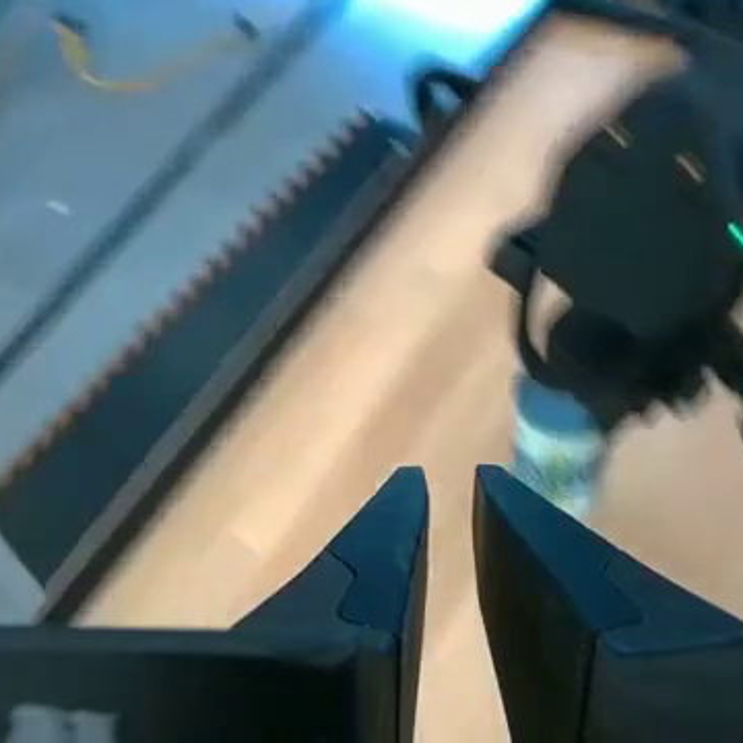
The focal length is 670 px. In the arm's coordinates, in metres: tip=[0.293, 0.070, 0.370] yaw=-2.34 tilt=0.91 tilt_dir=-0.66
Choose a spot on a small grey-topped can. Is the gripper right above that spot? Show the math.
Small grey-topped can: at (556, 467)
Spot straight below the gripper: (482, 713)
Error right in the picture ≈ 0.054 m
Error up in the picture ≈ 0.122 m
Picture right, in the arm's axes = (cos(yaw), sin(yaw)) = (cos(-2.34), sin(-2.34)) = (-0.696, -0.718)
Picture up, in the arm's axes = (-sin(yaw), cos(yaw)) = (0.718, -0.696)
Move = error right × picture right + error up × picture up = 0.054 × (-0.696, -0.718) + 0.122 × (0.718, -0.696) = (0.050, -0.124) m
Goal = tip + move = (0.293, 0.070) + (0.050, -0.124) = (0.343, -0.054) m
Length of the move = √(0.050² + (-0.124)²) = 0.134 m
Lined up (within 0.02 m)? 0.134 ≥ 0.02, so no
